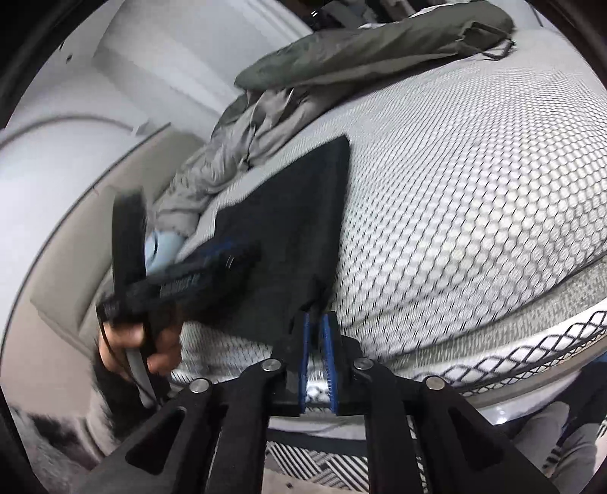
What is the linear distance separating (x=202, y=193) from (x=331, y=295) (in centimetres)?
95.5

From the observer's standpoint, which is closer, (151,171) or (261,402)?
(261,402)

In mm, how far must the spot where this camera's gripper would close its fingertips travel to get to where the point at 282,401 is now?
65

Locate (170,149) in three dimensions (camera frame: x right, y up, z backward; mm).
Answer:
(-1296, 1010, -1706)

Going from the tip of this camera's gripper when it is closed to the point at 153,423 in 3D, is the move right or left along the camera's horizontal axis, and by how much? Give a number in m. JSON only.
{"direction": "left", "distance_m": 0.047}

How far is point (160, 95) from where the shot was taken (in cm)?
159.9

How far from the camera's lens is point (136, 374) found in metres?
0.137

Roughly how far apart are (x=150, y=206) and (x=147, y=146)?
68.6 centimetres

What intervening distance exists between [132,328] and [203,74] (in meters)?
2.501

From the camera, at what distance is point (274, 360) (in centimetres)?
8.1

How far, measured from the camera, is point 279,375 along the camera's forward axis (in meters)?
0.075

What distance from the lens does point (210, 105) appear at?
1821mm

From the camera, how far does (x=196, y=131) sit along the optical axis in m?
1.983

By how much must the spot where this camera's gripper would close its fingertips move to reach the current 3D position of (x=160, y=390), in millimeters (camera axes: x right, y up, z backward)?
(-132, -78, -18)

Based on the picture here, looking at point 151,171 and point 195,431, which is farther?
point 151,171

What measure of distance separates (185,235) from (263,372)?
951 mm

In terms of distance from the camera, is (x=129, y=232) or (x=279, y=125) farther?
(x=279, y=125)

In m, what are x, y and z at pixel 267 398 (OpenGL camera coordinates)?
(-0.014, -0.045, -0.064)

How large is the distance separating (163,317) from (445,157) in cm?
27.5

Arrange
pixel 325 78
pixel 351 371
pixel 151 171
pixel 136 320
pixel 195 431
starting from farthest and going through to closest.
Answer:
1. pixel 151 171
2. pixel 325 78
3. pixel 136 320
4. pixel 351 371
5. pixel 195 431

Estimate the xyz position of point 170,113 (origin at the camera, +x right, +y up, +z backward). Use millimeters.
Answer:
(-1479, 1522, -1770)

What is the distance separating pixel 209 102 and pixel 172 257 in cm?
188.0

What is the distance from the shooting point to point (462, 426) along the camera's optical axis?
0.147 feet

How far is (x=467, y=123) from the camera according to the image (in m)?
0.175

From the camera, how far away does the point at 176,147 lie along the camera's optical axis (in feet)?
5.772

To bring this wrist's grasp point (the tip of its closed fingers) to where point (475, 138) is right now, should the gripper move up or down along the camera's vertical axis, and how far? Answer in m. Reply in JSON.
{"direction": "up", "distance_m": 0.149}

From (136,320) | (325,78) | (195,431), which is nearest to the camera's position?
(195,431)
